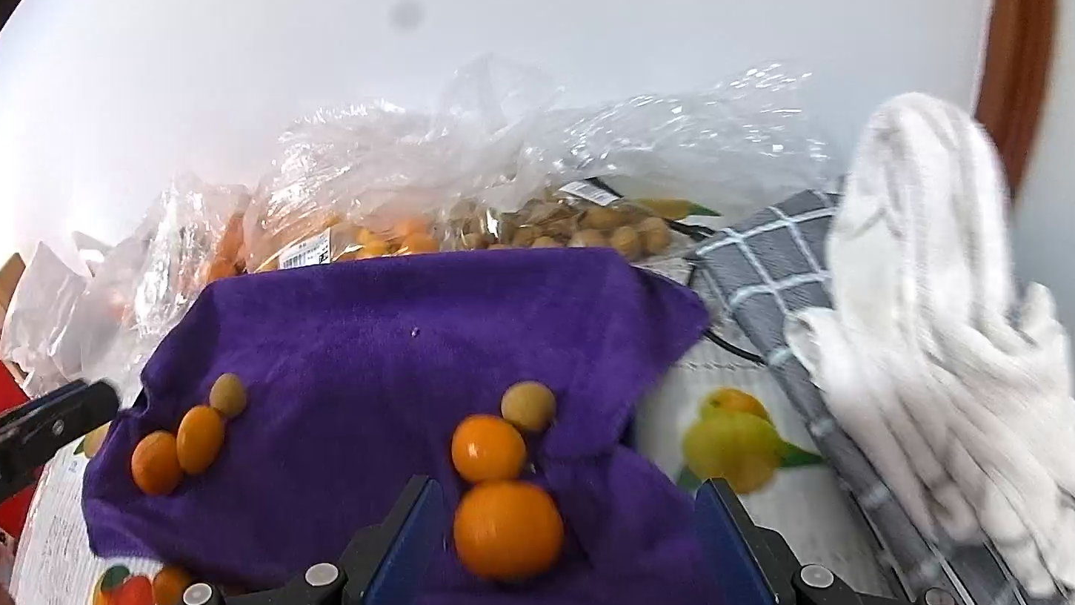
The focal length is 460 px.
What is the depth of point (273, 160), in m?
0.301
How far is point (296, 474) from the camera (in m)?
0.208
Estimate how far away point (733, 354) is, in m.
0.257
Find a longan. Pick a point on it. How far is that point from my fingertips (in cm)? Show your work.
Where the fingertips would meet: at (572, 492), depth ≈ 12.9 cm
Longan: at (528, 405), depth ≈ 20.9 cm
Ahead = object depth − fingertip depth = 20.9 − 12.9 = 8.0 cm
Right of the fingertips ≈ -2.0 cm
Down from the fingertips ≈ -1.8 cm
Distance = √(ahead² + right² + down²) = √(8.0² + (-2.0)² + (-1.8)²) = 8.4 cm
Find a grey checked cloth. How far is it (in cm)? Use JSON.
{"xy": [775, 278], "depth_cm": 24.0}
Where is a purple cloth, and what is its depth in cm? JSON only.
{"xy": [412, 337], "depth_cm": 27.0}
